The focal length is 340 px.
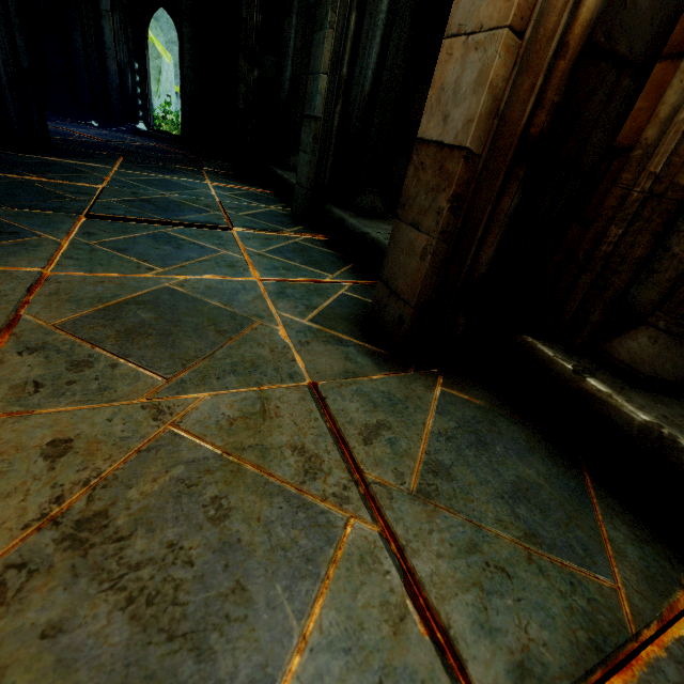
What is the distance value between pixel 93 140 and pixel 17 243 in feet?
19.0

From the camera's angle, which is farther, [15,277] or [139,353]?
[15,277]

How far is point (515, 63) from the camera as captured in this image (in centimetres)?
114

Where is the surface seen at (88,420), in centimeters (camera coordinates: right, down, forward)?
(-78, 24, 105)

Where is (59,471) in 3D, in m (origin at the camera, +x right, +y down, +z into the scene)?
(-0.74, 0.34, 0.90)

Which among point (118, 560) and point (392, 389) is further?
point (392, 389)

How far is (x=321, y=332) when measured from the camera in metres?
1.84

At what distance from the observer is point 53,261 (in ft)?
6.26

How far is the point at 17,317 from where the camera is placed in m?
1.42

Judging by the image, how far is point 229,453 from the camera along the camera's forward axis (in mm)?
1049

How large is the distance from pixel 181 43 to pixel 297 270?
7.76 metres

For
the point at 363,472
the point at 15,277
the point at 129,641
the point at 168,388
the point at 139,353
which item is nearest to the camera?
the point at 129,641

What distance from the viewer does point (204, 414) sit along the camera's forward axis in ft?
3.82

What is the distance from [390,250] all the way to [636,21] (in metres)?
1.11

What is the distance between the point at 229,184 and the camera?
4910 mm

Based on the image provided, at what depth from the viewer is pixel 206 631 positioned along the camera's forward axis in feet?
2.25

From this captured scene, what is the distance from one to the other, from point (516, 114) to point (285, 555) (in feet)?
5.17

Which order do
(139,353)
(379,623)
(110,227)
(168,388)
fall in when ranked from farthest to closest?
1. (110,227)
2. (139,353)
3. (168,388)
4. (379,623)

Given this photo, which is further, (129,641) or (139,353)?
(139,353)

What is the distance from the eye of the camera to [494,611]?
82cm

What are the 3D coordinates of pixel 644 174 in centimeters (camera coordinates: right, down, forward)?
(109, -60, 123)

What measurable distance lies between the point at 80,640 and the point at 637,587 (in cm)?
135

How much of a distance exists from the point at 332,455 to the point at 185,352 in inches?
31.1
